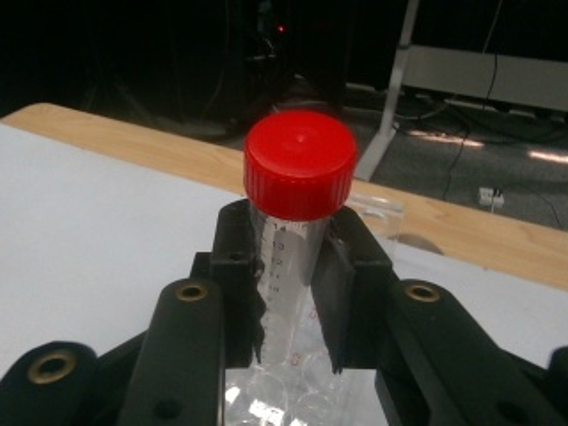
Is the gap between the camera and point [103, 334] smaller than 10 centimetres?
no
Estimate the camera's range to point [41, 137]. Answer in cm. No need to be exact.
around 42 centimetres
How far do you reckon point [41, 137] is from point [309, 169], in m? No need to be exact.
around 0.47 metres
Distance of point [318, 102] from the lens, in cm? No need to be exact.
around 196 centimetres
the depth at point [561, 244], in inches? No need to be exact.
around 14 inches
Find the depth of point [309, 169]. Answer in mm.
around 56 millimetres
